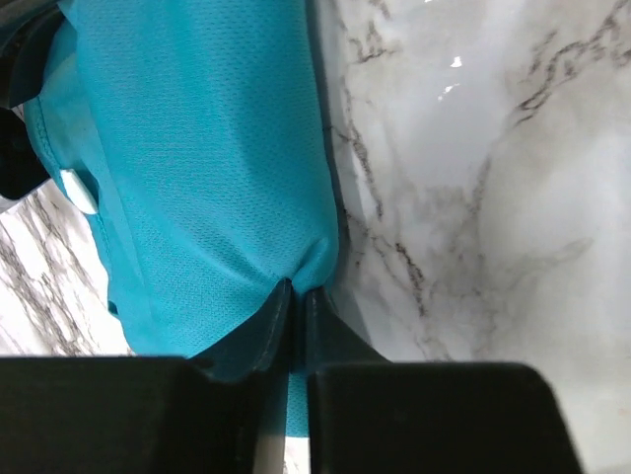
camera proximity the surface at (x=428, y=177) vs the surface at (x=132, y=266): the surface at (x=428, y=177)
camera proximity the surface at (x=356, y=52) vs the surface at (x=122, y=161): the surface at (x=356, y=52)
camera proximity the surface at (x=41, y=27) vs the surface at (x=389, y=187): the surface at (x=389, y=187)
distance camera to the surface at (x=291, y=261): 13.3 cm
the surface at (x=41, y=27) distance from the surface at (x=291, y=261): 13.6 cm
